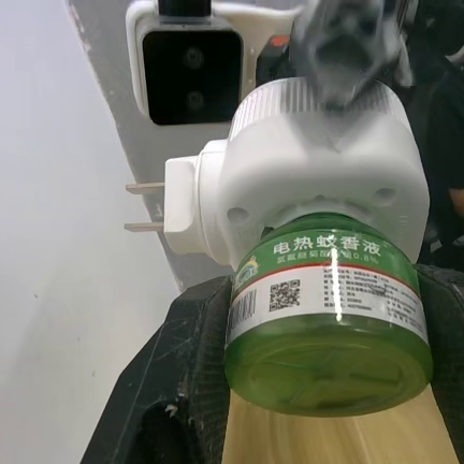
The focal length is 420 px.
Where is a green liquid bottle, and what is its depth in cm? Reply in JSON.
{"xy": [327, 343], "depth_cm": 7.3}
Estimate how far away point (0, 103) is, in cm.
34.1
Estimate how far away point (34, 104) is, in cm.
39.8
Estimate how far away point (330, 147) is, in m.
0.092
